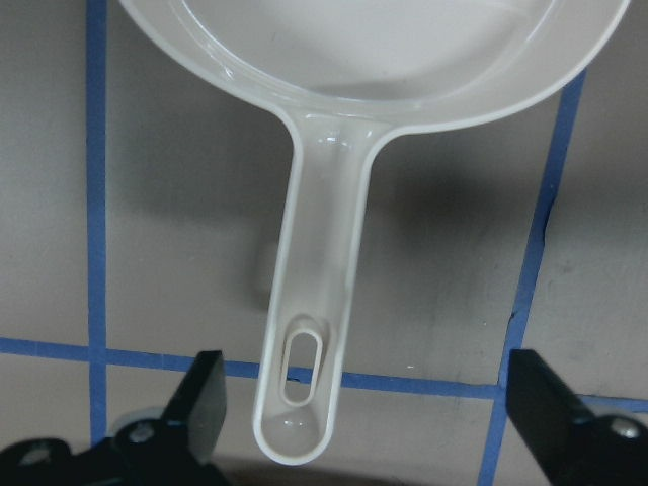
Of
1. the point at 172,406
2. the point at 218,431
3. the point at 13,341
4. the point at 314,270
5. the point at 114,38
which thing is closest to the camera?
the point at 172,406

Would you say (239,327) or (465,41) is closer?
(465,41)

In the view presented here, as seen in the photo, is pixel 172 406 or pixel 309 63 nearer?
pixel 172 406

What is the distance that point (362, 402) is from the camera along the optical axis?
0.278 meters

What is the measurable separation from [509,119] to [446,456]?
0.655 feet

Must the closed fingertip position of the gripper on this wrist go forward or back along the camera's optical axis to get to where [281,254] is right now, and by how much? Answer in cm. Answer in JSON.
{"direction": "forward", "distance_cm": 2.0}

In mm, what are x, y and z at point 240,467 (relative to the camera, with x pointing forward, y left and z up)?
(286, 56, -137)

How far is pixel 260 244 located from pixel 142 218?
2.49 inches

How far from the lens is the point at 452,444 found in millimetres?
286

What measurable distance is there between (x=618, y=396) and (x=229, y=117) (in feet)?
0.899

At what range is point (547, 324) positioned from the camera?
269 millimetres

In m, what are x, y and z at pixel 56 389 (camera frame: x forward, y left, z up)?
(0.271, 0.159, -0.085)

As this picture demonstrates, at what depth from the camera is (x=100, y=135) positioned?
0.783 ft

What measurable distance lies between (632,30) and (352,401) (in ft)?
0.802

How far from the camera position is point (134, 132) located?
23.9cm

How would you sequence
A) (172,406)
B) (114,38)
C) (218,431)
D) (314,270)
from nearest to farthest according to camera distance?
(172,406) < (218,431) < (314,270) < (114,38)

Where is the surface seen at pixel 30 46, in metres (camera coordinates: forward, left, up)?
(0.228, 0.146, 0.095)

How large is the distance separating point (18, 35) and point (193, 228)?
12.3cm

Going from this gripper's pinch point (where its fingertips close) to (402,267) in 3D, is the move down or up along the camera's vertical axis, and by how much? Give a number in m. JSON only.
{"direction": "up", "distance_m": 0.024}

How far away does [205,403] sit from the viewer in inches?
4.77

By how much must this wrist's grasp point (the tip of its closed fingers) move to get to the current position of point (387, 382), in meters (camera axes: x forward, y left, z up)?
(0.116, -0.020, -0.043)

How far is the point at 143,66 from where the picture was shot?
231mm

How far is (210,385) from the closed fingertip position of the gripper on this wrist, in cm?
5.5

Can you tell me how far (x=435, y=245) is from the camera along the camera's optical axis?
0.256 m

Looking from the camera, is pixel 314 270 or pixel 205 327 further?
pixel 205 327

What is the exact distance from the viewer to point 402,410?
0.919ft
